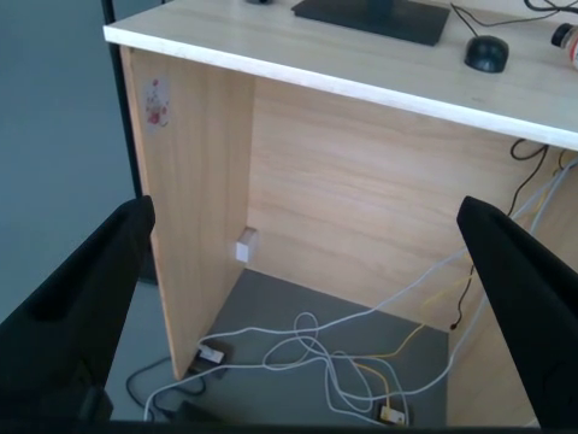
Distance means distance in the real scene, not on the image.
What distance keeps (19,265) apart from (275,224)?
0.910 m

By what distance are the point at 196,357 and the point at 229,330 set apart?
12.5 cm

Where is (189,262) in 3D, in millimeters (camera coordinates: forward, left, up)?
(885, 222, -103)

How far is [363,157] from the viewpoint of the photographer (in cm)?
98.1

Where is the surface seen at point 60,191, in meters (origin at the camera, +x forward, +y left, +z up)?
(1.594, 0.931, 0.105)

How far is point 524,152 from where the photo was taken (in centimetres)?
87.4

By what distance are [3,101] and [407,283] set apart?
2.141m

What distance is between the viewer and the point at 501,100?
0.416 meters

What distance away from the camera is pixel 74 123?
1.820m

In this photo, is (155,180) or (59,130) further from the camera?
(59,130)

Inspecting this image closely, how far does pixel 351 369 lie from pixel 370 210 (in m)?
0.473

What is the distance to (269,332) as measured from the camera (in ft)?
3.984

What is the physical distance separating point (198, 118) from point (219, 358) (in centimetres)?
71.2

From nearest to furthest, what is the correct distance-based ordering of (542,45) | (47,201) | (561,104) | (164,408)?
(561,104), (542,45), (164,408), (47,201)

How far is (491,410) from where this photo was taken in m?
0.872

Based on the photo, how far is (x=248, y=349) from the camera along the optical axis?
1.170 metres

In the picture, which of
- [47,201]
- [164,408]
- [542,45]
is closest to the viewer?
[542,45]

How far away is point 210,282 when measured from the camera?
42.05 inches

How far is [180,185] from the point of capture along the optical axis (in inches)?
28.67

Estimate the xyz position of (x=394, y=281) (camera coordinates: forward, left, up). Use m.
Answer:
(1.215, -0.325, -0.199)

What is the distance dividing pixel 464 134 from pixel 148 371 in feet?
3.344

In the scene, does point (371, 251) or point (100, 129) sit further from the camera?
point (100, 129)

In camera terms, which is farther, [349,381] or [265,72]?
[349,381]
